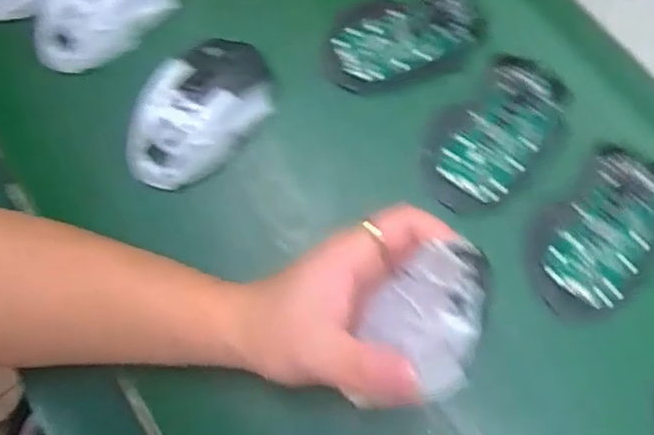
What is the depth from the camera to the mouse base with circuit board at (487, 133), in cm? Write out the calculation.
Edge pixels: (554, 73), (437, 198)
Actual size parallel to the image plane ≈ 11.7 cm
Size in the image = sqrt((554 - 437)^2 + (198 - 73)^2) = 171 px
Focal length ≈ 660 px
Depth = focal length * actual size / size in the image = 660 * 11.7 / 171 = 45.2 cm
